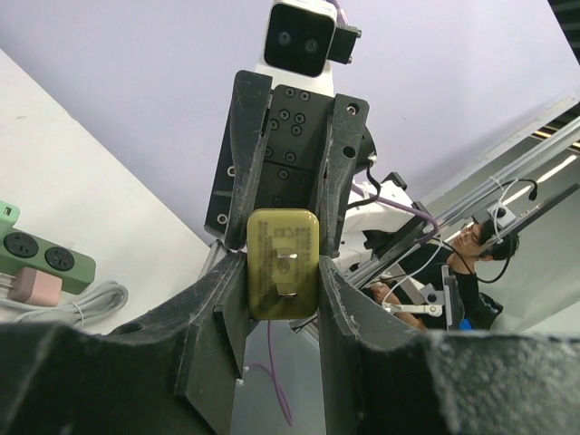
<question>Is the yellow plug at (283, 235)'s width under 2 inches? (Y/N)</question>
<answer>Y.</answer>
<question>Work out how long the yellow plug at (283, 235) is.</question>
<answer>Best guess, 1.6 inches.</answer>
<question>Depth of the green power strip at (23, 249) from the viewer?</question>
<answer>16.2 inches, roughly.</answer>
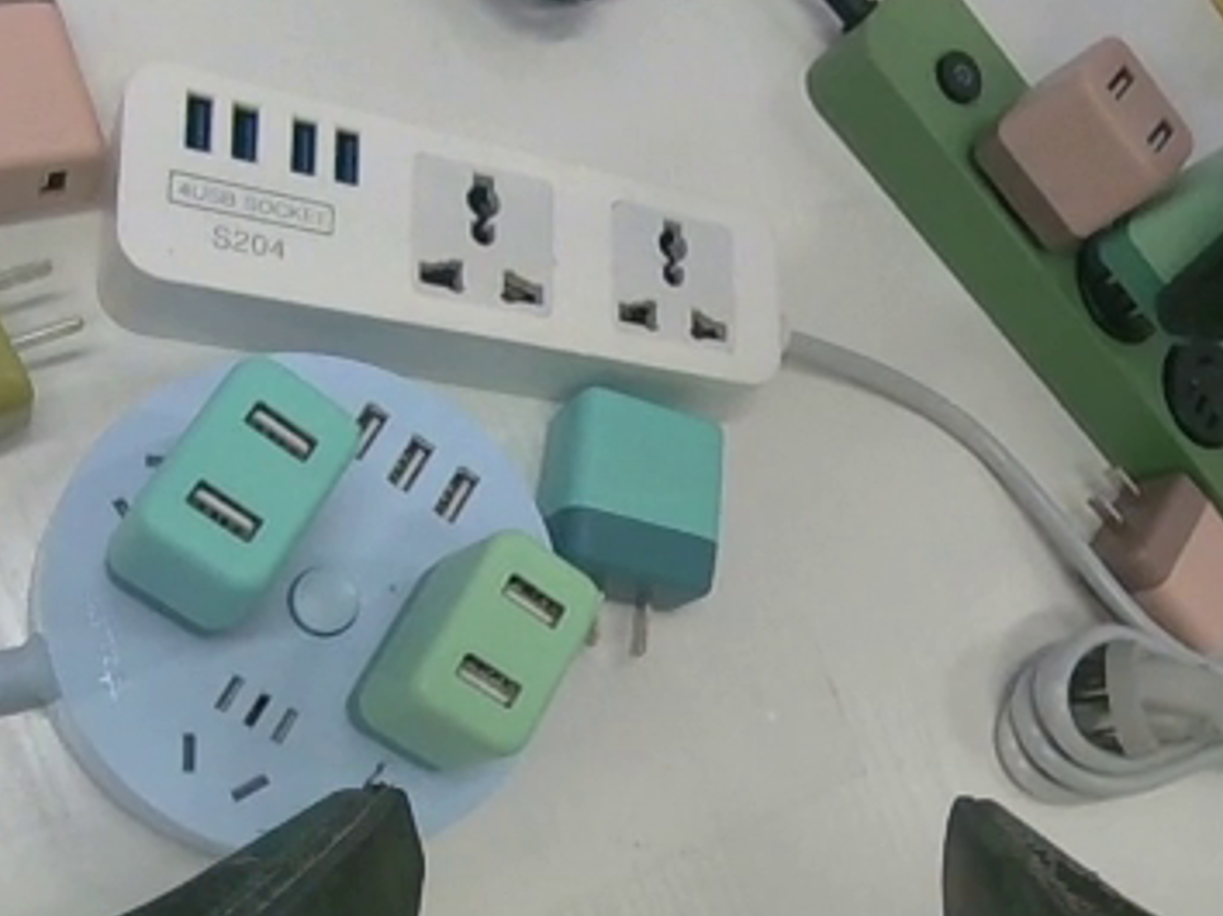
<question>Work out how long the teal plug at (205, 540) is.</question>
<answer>Best guess, 1.9 inches.</answer>
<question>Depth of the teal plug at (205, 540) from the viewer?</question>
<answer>8.9 inches, roughly.</answer>
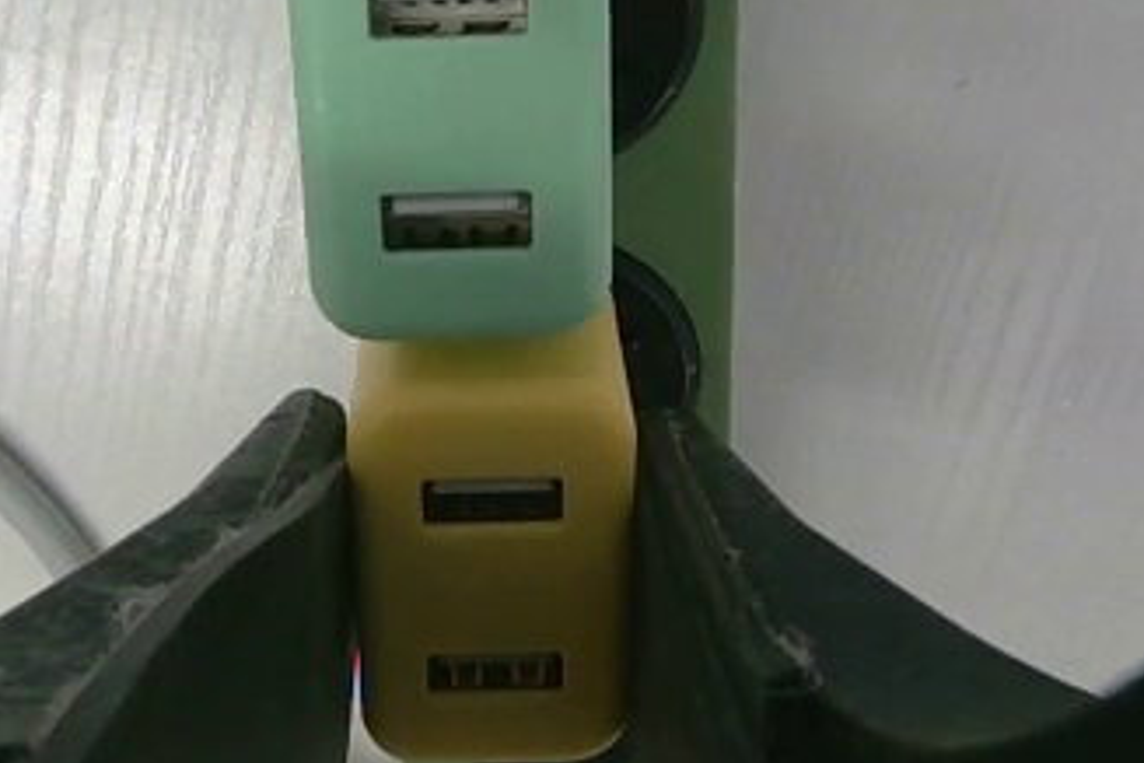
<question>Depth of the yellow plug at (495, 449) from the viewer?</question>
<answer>4.7 inches, roughly.</answer>
